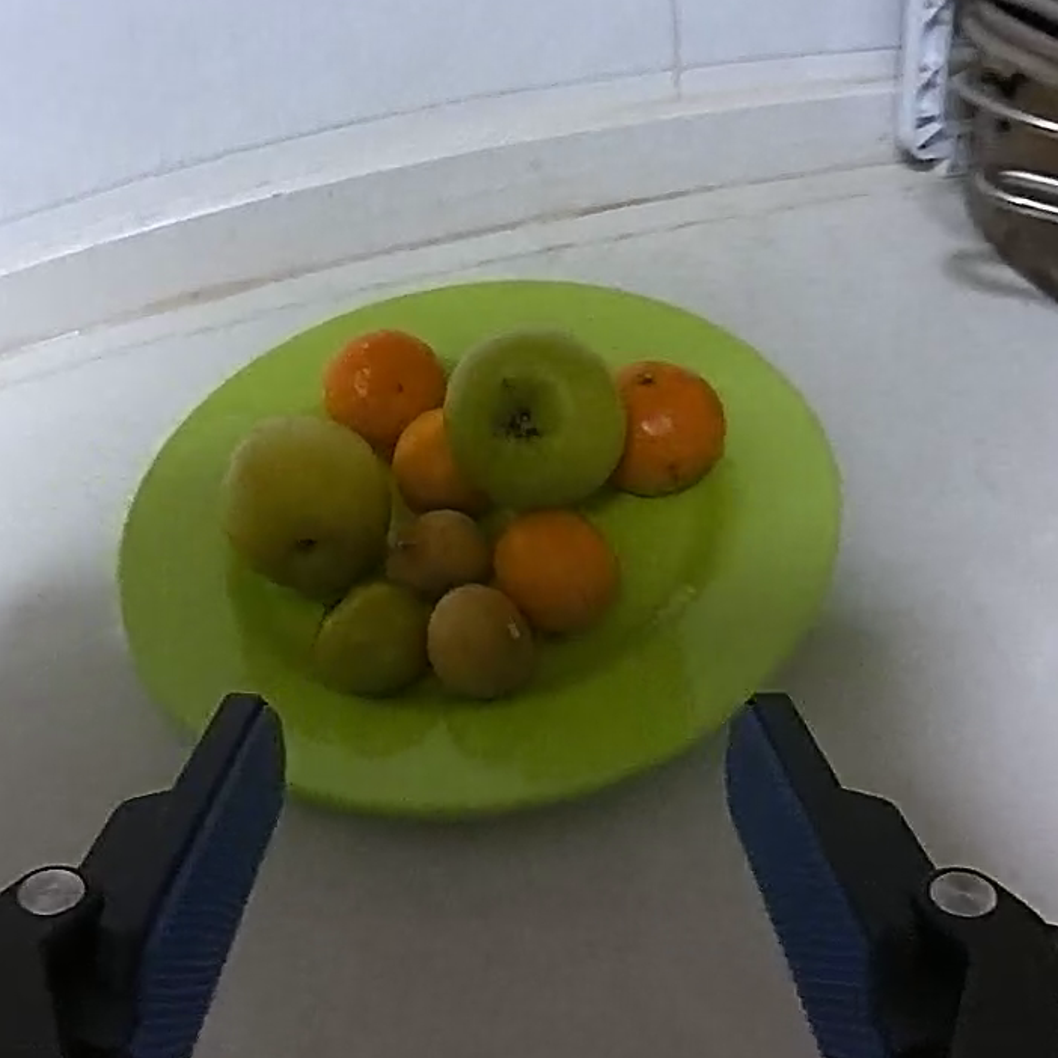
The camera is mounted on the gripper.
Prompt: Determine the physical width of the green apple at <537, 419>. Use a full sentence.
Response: A gripper closing on the green apple at <537, 419> needs an opening of about 47 millimetres.

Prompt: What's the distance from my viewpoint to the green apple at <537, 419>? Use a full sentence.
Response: The scene depth at the green apple at <537, 419> is 236 millimetres.

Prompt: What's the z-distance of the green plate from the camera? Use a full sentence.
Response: Looking through the camera, the green plate is about 252 millimetres away.

